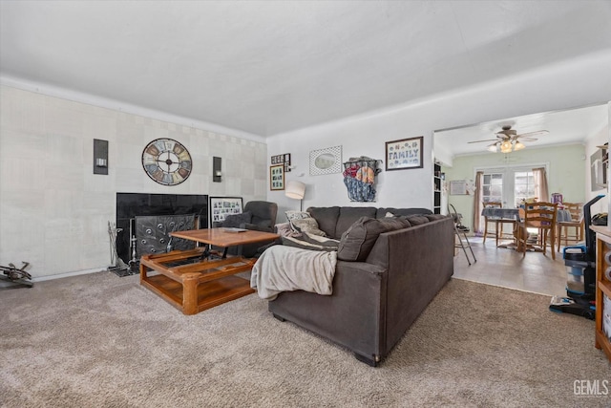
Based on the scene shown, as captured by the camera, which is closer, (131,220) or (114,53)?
(114,53)

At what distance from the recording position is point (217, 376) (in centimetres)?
138

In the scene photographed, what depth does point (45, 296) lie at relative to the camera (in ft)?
8.38

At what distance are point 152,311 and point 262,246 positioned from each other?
178 centimetres

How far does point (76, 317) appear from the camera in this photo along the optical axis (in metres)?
2.08

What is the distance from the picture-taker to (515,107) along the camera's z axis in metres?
2.94

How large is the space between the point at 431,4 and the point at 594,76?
2.14m

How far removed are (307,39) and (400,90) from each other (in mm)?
1595

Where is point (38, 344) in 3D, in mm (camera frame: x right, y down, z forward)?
(-1797, 945, 1689)

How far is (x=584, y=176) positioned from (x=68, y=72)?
9.33 meters

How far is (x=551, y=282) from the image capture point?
9.70 ft

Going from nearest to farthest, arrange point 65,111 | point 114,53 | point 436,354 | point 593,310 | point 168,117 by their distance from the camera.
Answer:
point 436,354
point 593,310
point 114,53
point 65,111
point 168,117

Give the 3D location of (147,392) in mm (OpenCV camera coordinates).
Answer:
(-798, 950, 1267)

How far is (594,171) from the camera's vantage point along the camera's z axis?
15.3 feet

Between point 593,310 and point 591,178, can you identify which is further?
point 591,178

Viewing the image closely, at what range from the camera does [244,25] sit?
80.9 inches

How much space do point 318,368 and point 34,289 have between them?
3.36m

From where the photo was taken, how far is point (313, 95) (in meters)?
3.45

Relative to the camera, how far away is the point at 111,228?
3.61 m

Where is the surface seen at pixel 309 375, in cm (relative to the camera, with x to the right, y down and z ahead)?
(2, 95, 139)

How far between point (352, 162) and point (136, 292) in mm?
3491

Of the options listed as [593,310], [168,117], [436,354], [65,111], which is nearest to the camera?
[436,354]

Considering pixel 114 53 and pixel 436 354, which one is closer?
pixel 436 354
